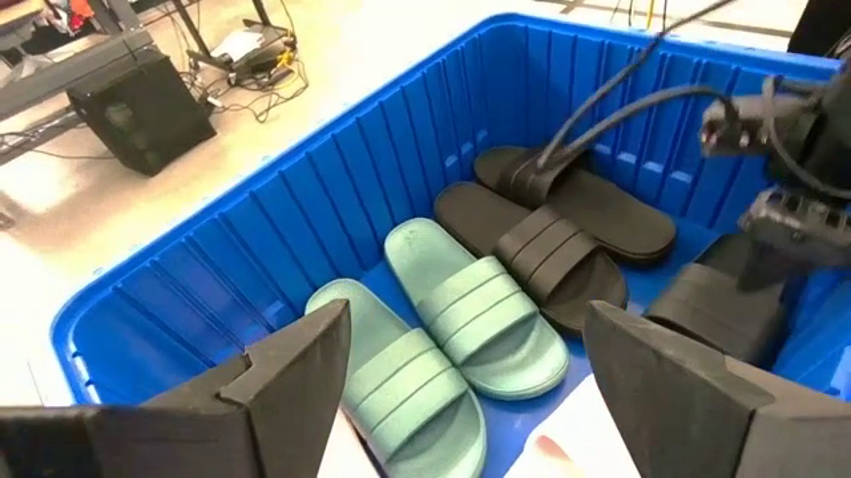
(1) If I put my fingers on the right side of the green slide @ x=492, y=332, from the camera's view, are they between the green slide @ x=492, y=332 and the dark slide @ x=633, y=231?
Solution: yes
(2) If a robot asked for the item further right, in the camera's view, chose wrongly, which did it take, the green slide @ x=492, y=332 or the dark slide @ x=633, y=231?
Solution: the green slide
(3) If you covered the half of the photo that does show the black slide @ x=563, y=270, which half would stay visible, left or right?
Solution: left
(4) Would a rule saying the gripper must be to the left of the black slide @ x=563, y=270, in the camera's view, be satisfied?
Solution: yes
